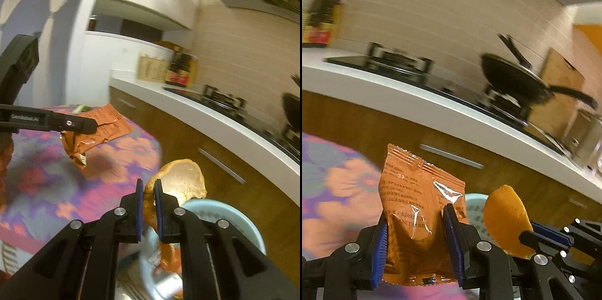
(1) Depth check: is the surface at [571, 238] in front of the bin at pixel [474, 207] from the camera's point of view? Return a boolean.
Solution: True
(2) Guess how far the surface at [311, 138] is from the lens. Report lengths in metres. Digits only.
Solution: 0.255
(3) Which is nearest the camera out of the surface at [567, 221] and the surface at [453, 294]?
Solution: surface at [453, 294]
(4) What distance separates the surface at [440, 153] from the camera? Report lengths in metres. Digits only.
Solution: 0.398
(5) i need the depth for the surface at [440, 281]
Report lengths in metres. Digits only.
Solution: 0.100
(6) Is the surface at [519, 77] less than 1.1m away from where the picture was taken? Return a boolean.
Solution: True
